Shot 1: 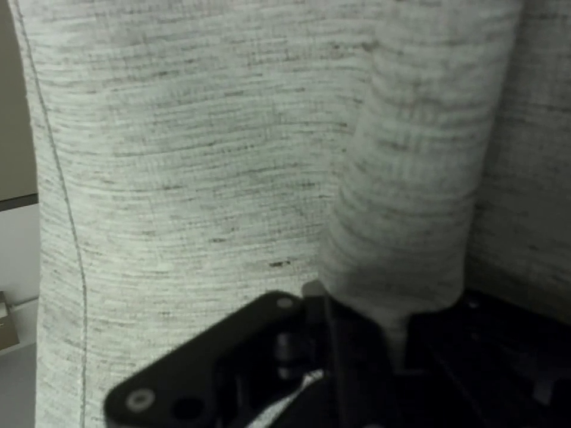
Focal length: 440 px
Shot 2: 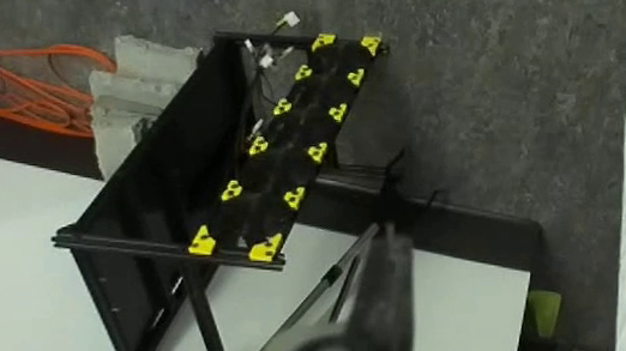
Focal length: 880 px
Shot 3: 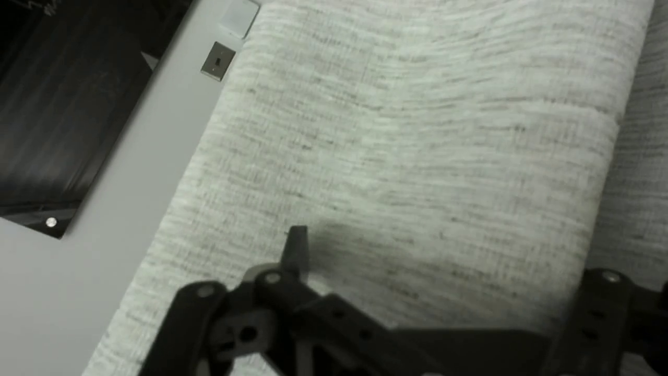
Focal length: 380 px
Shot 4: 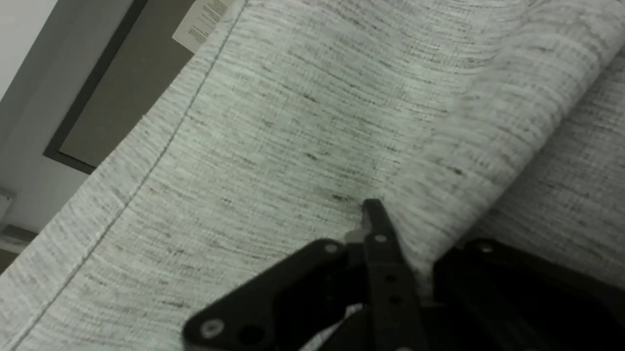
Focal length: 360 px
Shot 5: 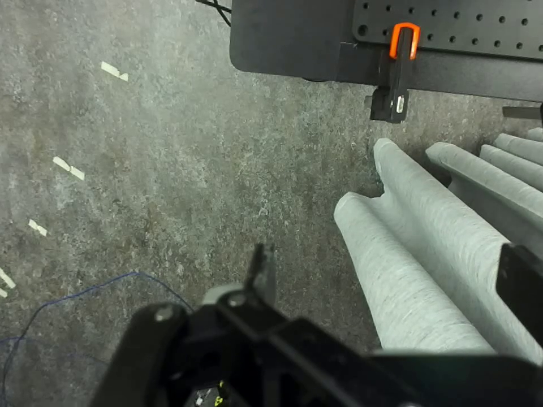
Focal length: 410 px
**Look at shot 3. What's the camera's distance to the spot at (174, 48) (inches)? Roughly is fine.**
48 inches.

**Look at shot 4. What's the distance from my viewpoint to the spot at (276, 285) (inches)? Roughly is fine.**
4 inches.

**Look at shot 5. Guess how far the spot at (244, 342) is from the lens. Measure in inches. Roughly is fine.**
4 inches.

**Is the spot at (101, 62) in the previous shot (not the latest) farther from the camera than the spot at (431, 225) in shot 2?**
No.

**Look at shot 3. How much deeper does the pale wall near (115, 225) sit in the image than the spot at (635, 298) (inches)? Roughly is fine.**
40 inches.

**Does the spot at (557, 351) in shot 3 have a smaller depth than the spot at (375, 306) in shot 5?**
Yes.

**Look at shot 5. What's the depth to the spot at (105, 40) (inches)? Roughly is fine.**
68 inches.

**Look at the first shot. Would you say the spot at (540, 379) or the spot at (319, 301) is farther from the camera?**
The spot at (319, 301).

